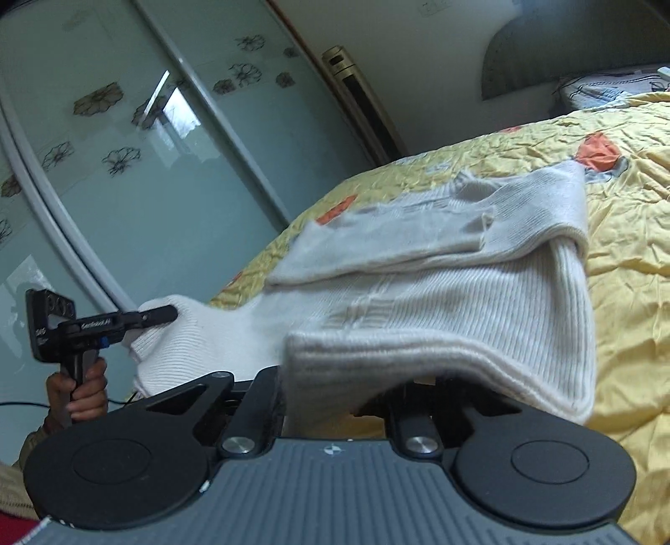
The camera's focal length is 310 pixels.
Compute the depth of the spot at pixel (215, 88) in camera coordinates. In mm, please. I'd estimate 1041 mm.
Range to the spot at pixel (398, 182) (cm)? 68.3 cm, roughly.
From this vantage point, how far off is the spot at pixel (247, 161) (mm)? Approximately 1122 mm.
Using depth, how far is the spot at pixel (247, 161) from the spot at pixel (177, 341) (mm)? It comes to 1003 mm.
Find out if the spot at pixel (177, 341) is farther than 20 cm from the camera yes
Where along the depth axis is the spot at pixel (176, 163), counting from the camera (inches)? It's 38.0 in away.
